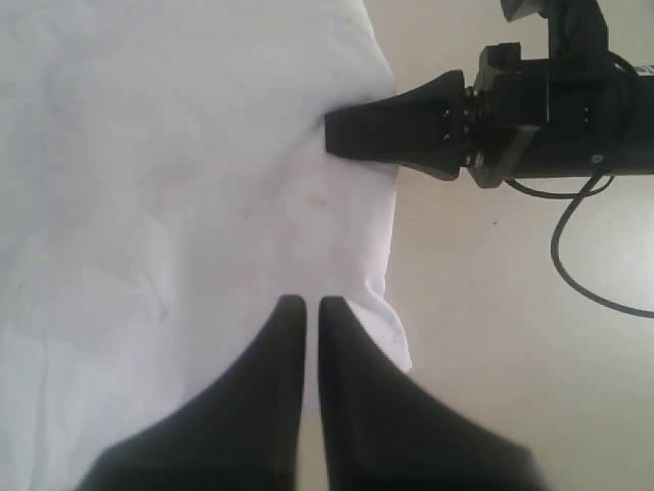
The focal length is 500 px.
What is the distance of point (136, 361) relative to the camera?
0.894 feet

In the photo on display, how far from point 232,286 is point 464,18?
1.025 ft

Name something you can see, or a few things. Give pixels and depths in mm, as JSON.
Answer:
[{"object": "shirt", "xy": [154, 204], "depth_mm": 286}]

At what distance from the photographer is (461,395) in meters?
0.345

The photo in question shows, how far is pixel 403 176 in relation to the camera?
37.5cm

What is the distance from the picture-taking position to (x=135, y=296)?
0.904ft

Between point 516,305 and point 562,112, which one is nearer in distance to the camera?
point 562,112

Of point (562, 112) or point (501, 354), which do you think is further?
point (501, 354)

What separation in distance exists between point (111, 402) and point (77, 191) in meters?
0.113

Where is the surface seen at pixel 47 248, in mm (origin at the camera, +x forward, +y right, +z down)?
(265, -145, 13)

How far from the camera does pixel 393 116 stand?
0.946 ft

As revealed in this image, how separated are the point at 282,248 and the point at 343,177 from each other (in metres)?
0.061

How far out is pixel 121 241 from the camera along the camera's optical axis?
0.908ft

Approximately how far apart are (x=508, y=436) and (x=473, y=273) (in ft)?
0.372

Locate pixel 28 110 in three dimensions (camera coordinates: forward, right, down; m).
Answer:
(0.264, -0.154, -0.058)

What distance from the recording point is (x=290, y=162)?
0.318m

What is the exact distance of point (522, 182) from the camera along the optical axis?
422mm

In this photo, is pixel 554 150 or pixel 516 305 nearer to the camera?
pixel 554 150
